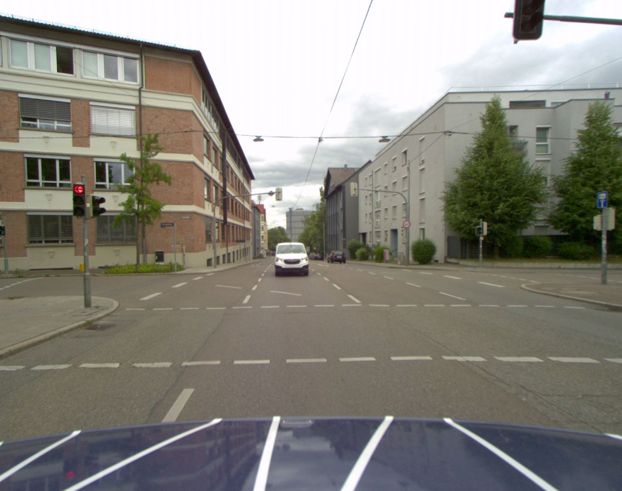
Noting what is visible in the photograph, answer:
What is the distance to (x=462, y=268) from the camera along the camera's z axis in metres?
23.6

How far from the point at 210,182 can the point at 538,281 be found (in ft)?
82.7

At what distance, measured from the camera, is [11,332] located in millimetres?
6098

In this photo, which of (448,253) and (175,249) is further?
(448,253)

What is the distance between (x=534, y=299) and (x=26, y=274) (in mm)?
24976

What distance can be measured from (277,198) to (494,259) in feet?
53.9

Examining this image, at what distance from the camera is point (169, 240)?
23.1 meters

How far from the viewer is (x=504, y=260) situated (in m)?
25.2

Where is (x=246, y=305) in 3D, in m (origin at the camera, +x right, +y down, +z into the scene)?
(-1.92, 1.73, 9.49)

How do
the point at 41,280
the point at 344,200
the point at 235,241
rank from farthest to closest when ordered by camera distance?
the point at 344,200 > the point at 235,241 > the point at 41,280

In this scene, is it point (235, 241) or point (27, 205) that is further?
point (235, 241)

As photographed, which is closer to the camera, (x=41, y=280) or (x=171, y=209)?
(x=41, y=280)

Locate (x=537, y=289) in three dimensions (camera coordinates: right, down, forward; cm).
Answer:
(838, 164, 1343)

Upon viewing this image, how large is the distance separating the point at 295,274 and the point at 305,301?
30.9ft

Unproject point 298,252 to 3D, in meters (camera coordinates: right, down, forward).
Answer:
(-0.90, 0.40, 20.13)

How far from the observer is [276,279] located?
16829 millimetres

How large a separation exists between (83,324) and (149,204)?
13841mm

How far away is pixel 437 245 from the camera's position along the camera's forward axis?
1150 inches

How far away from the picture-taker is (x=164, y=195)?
22.9 meters

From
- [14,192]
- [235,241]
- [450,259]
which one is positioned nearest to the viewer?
[14,192]

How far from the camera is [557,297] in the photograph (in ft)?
36.8

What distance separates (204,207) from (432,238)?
777 inches

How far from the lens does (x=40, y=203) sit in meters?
19.6
